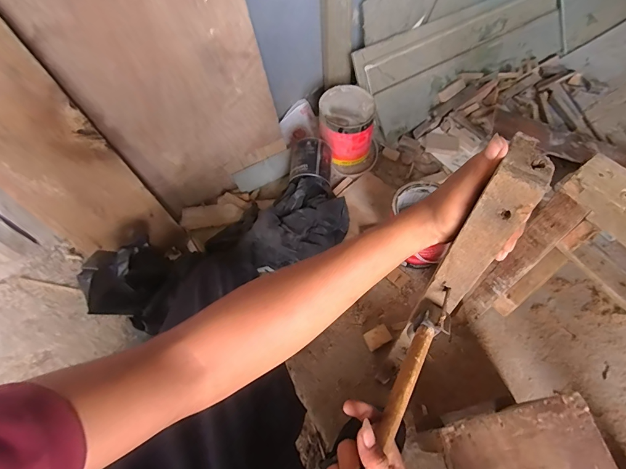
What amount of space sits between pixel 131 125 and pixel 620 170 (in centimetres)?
81.9

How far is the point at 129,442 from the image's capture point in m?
0.260

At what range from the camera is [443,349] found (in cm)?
74.5

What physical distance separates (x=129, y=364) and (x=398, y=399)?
239 millimetres

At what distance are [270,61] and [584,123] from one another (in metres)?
1.001

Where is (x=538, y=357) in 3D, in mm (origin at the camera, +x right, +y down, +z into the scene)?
(492, 269, 717)

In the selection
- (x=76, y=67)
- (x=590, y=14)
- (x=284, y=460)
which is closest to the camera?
(x=284, y=460)

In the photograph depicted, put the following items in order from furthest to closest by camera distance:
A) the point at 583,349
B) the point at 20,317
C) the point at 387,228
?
the point at 20,317, the point at 583,349, the point at 387,228

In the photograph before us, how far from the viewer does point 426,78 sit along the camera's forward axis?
40.97 inches

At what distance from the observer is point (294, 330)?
31.8 centimetres

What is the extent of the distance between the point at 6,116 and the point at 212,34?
37.2 cm

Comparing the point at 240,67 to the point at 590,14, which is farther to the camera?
the point at 590,14

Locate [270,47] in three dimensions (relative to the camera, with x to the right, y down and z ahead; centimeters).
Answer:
(-9.6, -44.1, 84.8)

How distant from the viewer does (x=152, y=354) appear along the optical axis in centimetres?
27.9

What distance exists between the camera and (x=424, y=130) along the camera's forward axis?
105.2 centimetres

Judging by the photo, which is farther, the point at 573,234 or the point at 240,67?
the point at 240,67

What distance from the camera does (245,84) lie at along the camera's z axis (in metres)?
0.838

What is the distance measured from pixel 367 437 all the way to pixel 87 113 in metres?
0.729

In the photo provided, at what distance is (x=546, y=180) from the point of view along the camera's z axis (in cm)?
23.2

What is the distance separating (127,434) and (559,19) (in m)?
1.623

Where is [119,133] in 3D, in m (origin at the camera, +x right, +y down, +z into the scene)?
(-0.384, -0.205, 0.760)

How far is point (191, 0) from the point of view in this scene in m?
0.679

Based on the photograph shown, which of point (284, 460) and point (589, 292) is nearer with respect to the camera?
point (284, 460)
